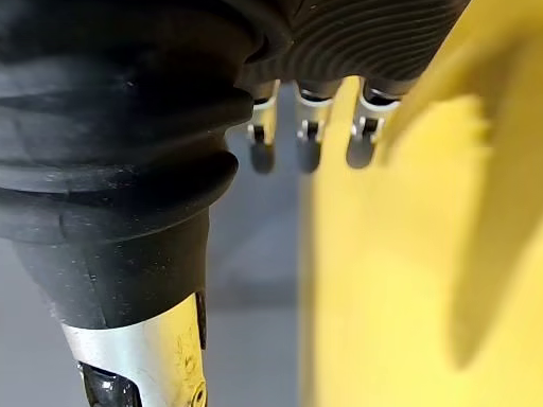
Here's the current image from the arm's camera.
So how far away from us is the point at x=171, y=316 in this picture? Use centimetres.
7.8 centimetres
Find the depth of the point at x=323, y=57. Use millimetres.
86 millimetres
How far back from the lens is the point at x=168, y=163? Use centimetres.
6.2 centimetres
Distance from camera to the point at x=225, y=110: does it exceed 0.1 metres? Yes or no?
no
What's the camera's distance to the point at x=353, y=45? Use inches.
3.2 inches
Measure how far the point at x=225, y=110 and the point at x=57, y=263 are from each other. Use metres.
0.046 metres
